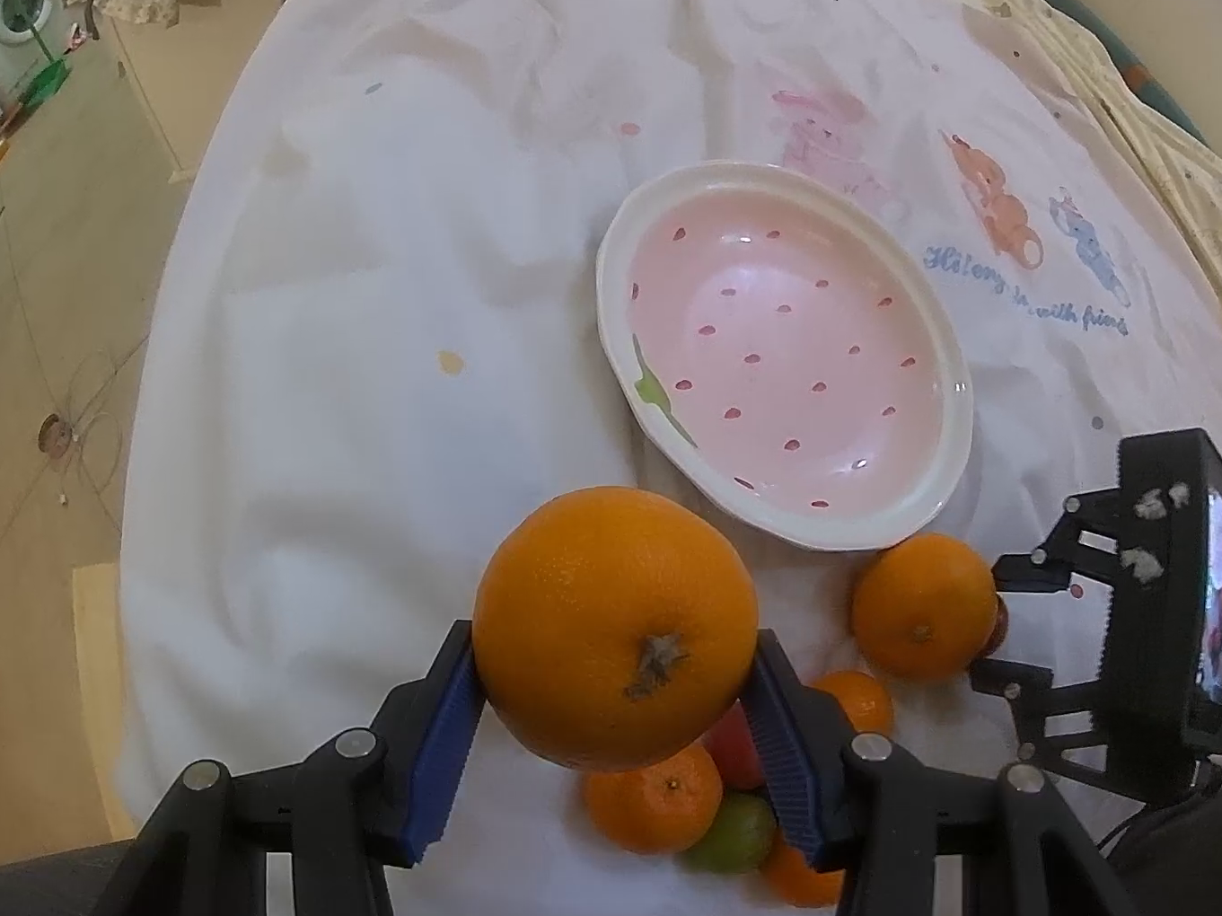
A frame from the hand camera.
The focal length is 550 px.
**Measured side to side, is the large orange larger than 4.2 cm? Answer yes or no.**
Yes.

